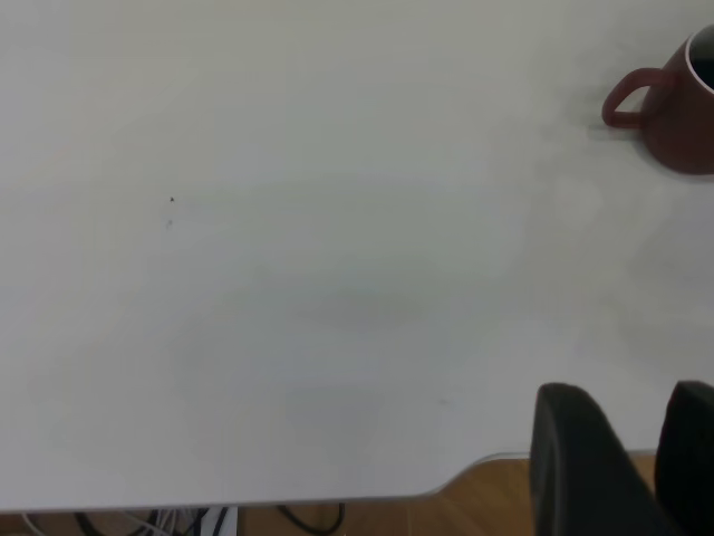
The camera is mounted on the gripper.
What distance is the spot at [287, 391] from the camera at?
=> 48.7 cm
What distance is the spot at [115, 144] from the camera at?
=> 57.9 cm
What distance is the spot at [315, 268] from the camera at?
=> 52.8 cm
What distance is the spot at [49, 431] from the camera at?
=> 47.7 cm
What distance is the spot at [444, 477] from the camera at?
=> 46.0 cm
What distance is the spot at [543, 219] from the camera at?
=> 54.4 cm
